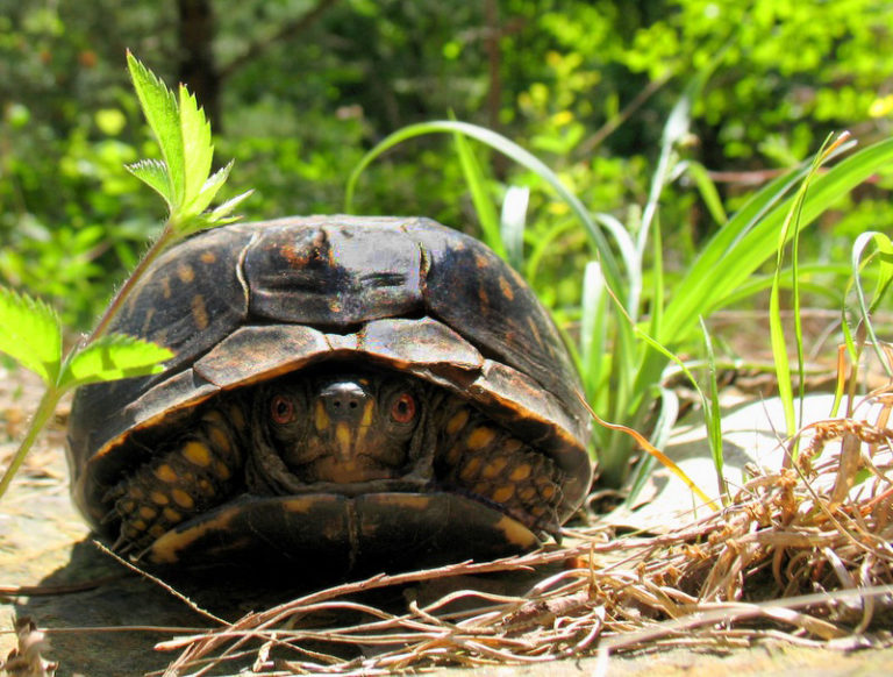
Find the depth of the turtle shell at (313, 325). [centimeters] Number only. -> 27.0
